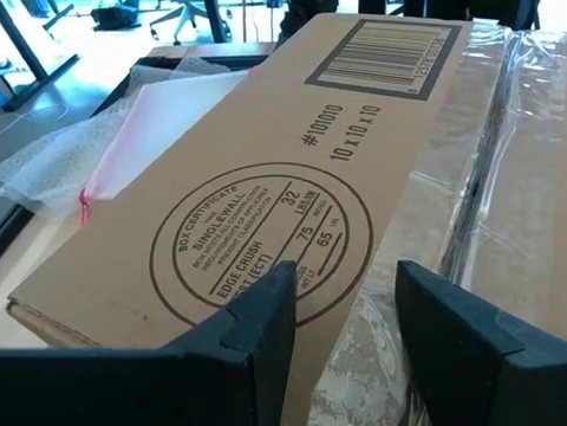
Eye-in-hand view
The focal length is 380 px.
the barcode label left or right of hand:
Right.
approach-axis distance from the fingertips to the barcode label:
137 millimeters.
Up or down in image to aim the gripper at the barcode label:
Up.
